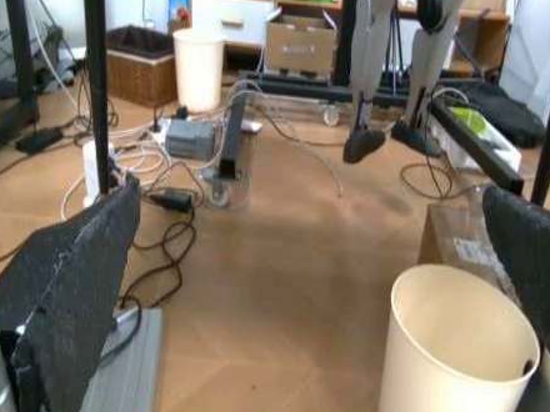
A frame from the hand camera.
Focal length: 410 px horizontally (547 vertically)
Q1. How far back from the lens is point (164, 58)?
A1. Roughly 194 centimetres from the viewpoint.

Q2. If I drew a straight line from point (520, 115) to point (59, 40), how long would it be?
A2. Looks like 246 centimetres.

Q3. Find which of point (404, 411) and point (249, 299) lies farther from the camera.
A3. It's point (249, 299).

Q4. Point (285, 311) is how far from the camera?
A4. Its depth is about 104 centimetres.

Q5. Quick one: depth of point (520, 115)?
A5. Looks like 205 centimetres.

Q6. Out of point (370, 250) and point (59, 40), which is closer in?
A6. point (370, 250)

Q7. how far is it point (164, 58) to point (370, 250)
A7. Approximately 124 centimetres.

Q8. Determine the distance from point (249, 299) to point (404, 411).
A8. I get 49 centimetres.

